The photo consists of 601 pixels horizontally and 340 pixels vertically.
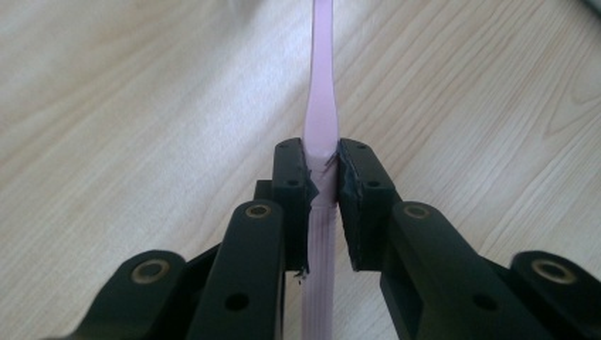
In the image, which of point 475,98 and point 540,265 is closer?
point 540,265

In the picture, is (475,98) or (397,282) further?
(475,98)

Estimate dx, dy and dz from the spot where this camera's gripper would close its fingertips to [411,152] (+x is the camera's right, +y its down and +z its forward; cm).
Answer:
(5.7, -1.3, 7.3)

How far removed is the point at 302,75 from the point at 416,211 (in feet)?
0.413

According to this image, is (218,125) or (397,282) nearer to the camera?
(397,282)

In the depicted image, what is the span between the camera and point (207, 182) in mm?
173

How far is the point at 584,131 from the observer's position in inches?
7.65

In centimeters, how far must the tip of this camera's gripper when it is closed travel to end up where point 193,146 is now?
9.5

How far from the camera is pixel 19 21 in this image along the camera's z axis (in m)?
0.169

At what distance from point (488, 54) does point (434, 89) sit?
4.3 cm

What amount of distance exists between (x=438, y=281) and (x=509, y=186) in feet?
0.554

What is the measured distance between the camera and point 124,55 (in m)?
0.173

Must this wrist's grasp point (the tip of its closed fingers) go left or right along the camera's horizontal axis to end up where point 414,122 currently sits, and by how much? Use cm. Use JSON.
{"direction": "right", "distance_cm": 5.9}

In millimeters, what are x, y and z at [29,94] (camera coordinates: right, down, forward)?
(-149, -42, 168)

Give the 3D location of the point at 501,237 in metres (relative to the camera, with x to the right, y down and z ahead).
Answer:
(0.122, 0.041, 0.186)

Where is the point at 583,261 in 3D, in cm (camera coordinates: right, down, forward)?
(17.6, 5.7, 19.0)

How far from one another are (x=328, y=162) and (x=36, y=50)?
183 millimetres

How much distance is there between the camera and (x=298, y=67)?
0.593 ft

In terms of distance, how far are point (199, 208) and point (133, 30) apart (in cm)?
10.8

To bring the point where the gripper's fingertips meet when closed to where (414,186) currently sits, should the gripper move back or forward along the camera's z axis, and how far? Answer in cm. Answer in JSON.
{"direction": "forward", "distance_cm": 7.2}

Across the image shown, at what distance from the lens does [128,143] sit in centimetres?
17.1

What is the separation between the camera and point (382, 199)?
0.260 feet

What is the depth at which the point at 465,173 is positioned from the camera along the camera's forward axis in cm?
18.6

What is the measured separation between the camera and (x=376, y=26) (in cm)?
18.6

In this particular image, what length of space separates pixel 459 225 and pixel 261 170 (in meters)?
0.123
